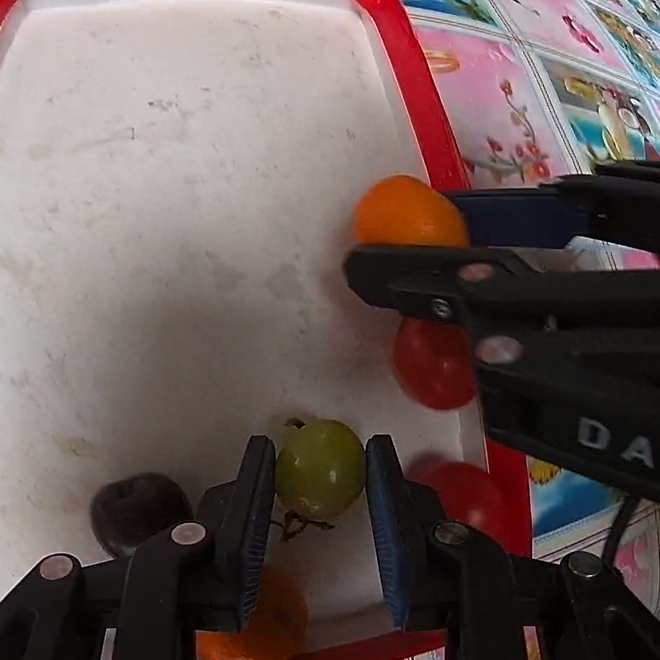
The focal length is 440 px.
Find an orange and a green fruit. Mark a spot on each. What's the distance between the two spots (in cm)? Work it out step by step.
Orange: at (402, 210), depth ~ 12.0 cm
Green fruit: at (322, 458), depth ~ 11.1 cm
Gap in the image plane ~ 7.0 cm
Depth gap = 12.0 - 11.1 = 0.9 cm
Distance = sqrt(gap in the image plane**2 + depth gap**2) = sqrt(7.0**2 + 0.9**2) = 7.1 cm
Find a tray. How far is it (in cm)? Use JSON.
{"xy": [110, 286], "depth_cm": 13.6}
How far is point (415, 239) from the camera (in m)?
0.12
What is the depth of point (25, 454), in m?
0.12
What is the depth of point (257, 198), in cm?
15.8
